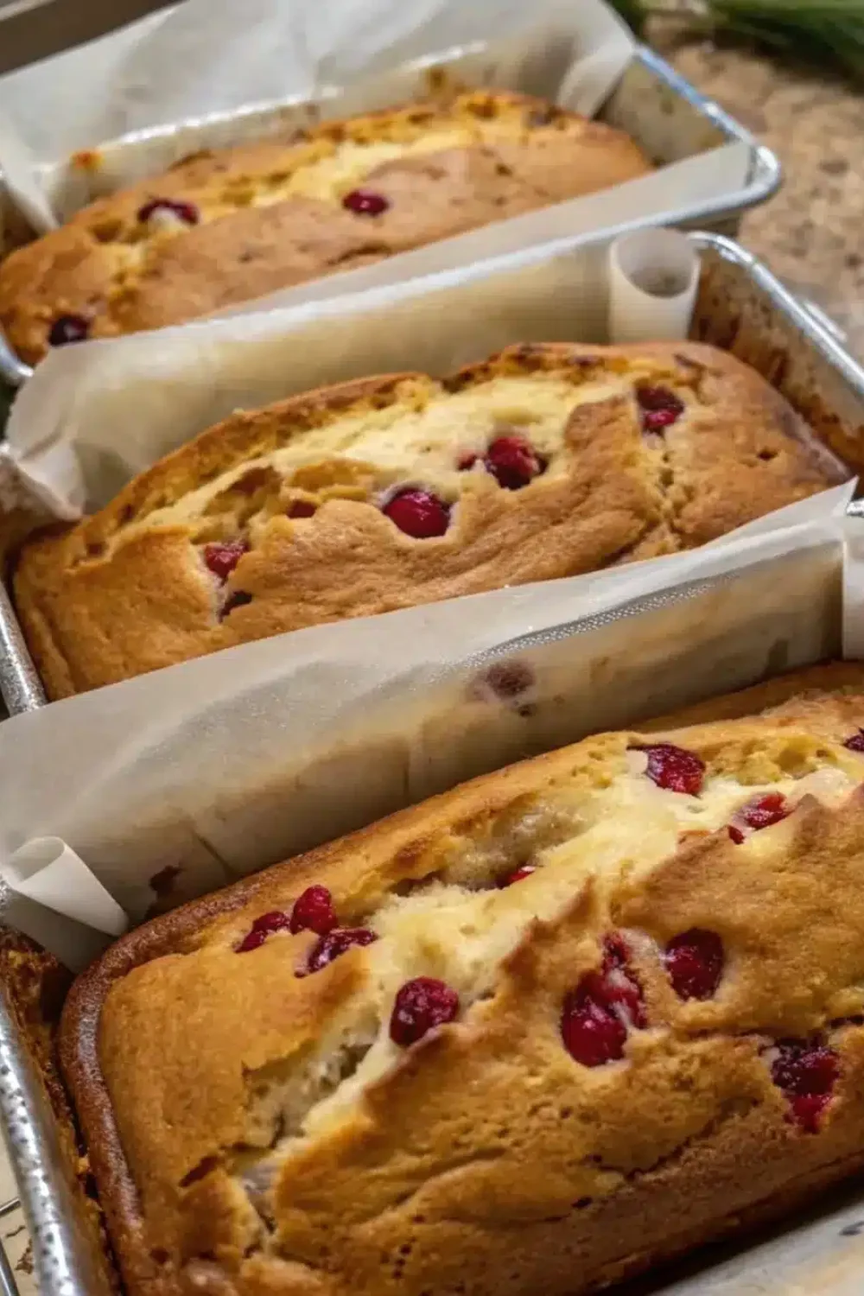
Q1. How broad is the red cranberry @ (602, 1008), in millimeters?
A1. I'd say 15 mm.

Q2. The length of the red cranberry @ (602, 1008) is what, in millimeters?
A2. It measures roughly 24 mm.

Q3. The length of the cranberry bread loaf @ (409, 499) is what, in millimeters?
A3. Looks like 186 mm.

